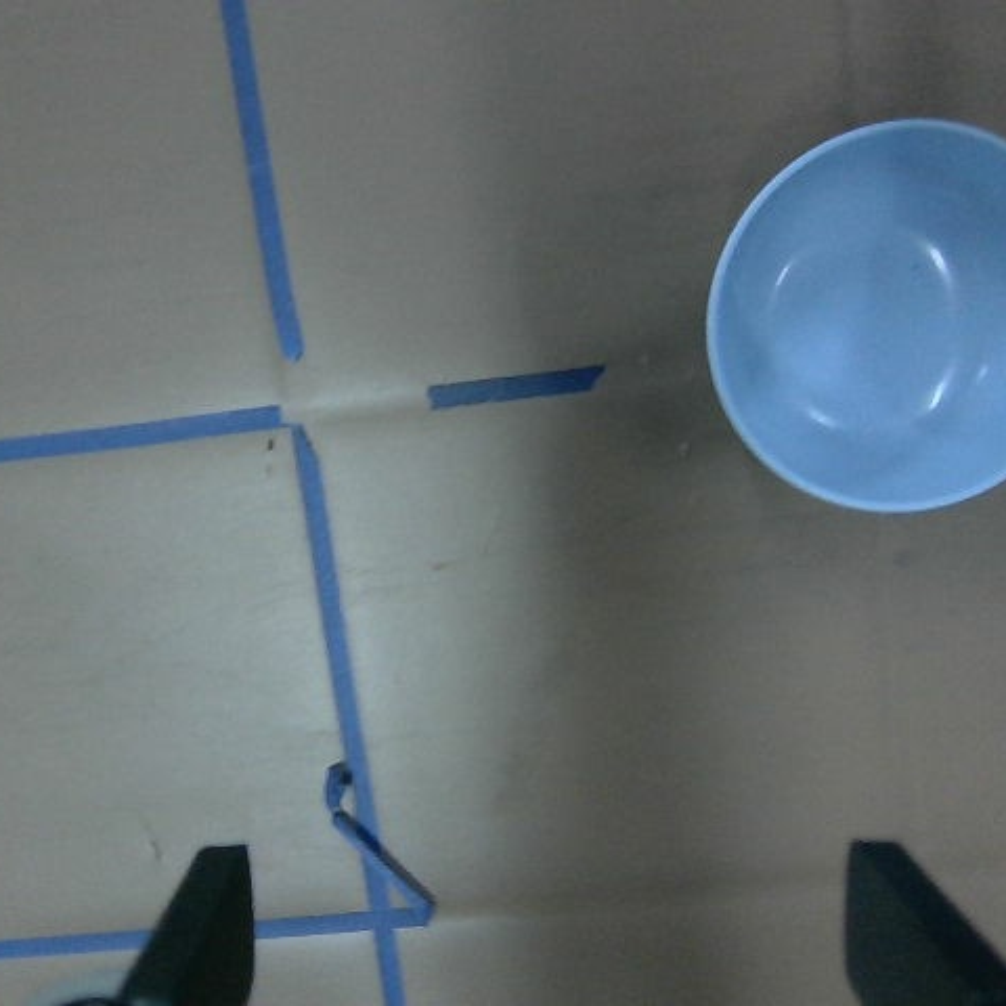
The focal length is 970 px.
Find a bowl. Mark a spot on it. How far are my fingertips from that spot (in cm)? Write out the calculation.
Where the fingertips would meet: at (554, 854), depth ≈ 16.0 cm
Bowl: at (904, 309), depth ≈ 38.6 cm
Ahead = object depth - fingertip depth = 38.6 - 16.0 = 22.6 cm
Right of the fingertips ≈ 15.6 cm
Down from the fingertips ≈ -13.5 cm
Distance = √(ahead² + right² + down²) = √(22.6² + 15.6² + (-13.5)²) = 30.6 cm
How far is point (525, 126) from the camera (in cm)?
38.7
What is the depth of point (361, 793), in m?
0.44
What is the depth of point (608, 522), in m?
0.41
